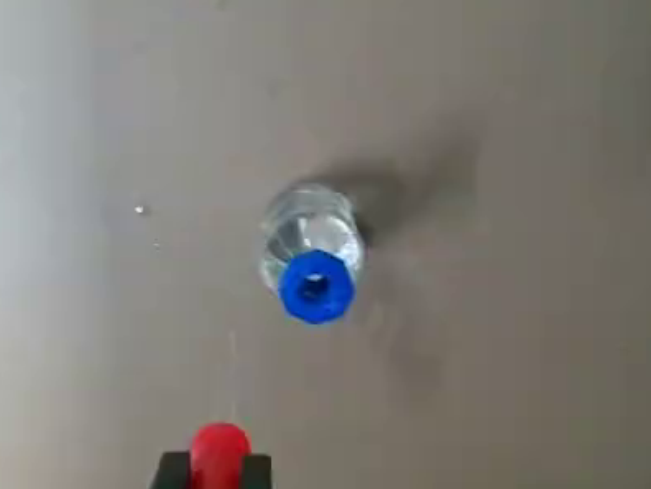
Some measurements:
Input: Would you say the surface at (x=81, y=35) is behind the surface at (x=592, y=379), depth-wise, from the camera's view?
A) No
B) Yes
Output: A
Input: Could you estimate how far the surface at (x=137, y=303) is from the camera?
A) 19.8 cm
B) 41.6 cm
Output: B
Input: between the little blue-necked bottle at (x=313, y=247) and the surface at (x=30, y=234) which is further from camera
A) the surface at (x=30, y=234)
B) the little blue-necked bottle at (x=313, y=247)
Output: A
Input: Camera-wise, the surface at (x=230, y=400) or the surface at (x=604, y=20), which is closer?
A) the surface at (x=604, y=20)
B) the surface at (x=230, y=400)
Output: A
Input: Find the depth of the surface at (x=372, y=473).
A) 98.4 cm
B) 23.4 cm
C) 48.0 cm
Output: C
